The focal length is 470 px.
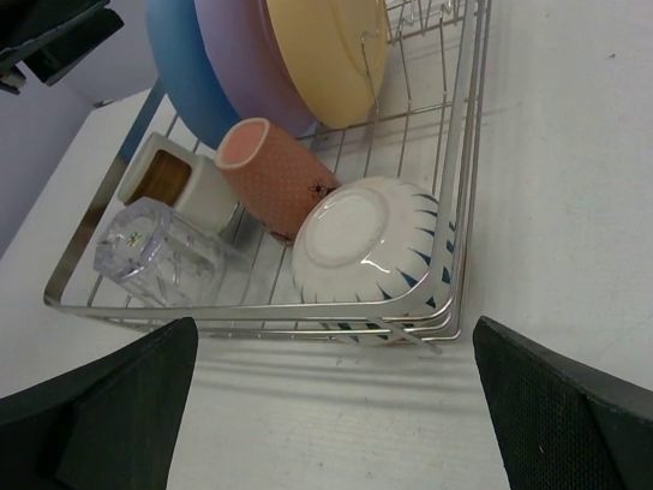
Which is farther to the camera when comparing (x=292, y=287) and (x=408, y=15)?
(x=408, y=15)

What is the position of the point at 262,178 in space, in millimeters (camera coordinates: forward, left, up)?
(309, 42, 43)

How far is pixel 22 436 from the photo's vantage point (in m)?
0.067

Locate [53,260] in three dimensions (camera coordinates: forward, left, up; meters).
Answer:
(0.638, 0.368, -0.020)

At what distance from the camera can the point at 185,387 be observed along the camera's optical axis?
0.447 ft

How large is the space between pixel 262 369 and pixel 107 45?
0.650m

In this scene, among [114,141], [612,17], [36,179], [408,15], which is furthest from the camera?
[36,179]

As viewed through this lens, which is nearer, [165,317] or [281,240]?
[165,317]

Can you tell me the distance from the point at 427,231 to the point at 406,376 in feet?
0.319

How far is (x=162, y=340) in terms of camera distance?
0.121m

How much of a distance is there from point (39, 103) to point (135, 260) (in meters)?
0.689

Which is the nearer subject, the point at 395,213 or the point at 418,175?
the point at 395,213

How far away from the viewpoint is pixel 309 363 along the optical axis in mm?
338

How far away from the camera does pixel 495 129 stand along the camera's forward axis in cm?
36.4

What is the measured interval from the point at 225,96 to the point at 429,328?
0.234 meters

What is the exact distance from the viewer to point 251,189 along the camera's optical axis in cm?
31.5

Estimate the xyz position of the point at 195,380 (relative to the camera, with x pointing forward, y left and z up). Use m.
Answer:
(0.387, 0.108, -0.111)

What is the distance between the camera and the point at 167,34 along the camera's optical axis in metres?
0.339

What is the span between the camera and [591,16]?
0.376 meters

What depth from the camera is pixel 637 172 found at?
288mm

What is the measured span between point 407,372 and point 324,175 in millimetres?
148

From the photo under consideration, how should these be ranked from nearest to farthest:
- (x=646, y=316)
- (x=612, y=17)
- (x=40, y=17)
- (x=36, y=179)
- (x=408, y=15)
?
1. (x=646, y=316)
2. (x=40, y=17)
3. (x=612, y=17)
4. (x=408, y=15)
5. (x=36, y=179)

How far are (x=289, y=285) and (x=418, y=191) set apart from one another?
14.9 centimetres
